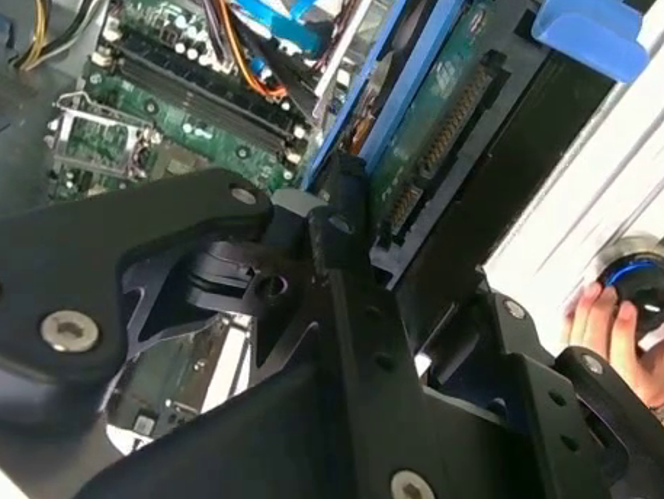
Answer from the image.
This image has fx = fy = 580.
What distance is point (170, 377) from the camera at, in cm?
46.4 cm
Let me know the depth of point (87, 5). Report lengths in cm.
39.8 cm
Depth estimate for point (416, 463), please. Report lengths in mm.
67 mm
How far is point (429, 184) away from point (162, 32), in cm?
34.0 cm
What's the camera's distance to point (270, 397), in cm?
7.6 cm
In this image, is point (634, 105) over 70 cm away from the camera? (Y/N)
N
